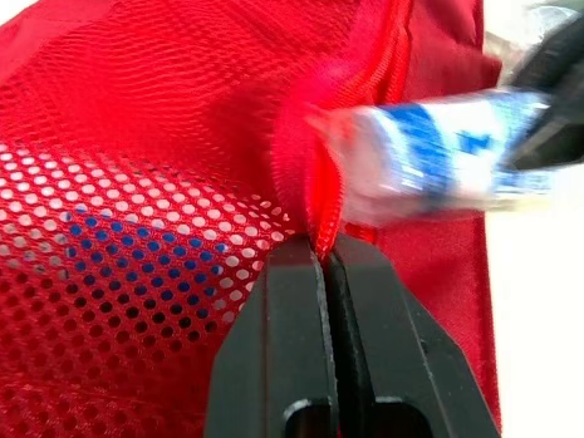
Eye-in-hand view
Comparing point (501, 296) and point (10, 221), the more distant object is point (501, 296).
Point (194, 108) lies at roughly 5in from the camera.
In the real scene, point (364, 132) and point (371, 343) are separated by 3in, point to point.
